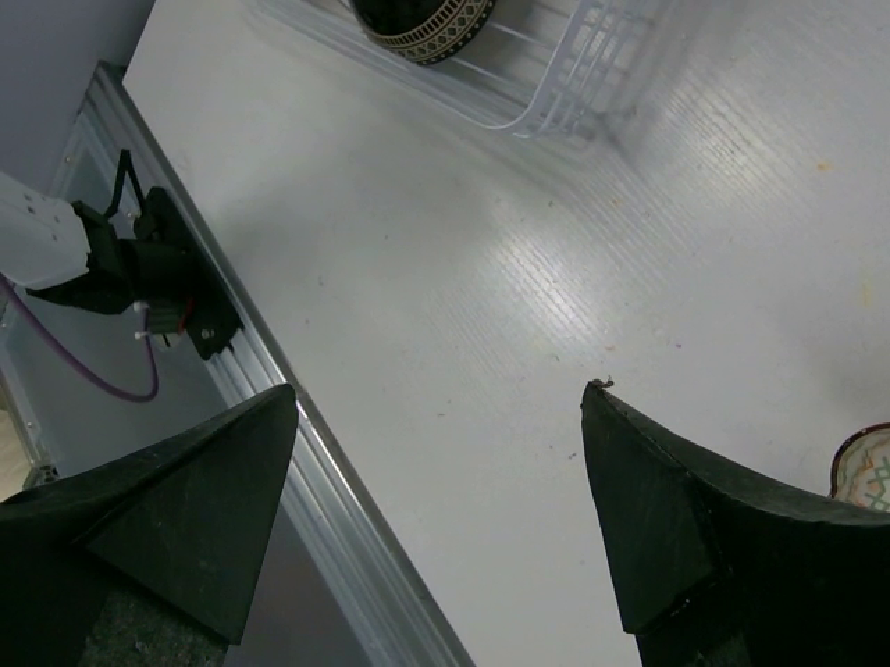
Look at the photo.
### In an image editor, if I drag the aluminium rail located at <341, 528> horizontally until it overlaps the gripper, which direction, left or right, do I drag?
right

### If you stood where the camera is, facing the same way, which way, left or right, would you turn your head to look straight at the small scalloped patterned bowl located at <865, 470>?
right

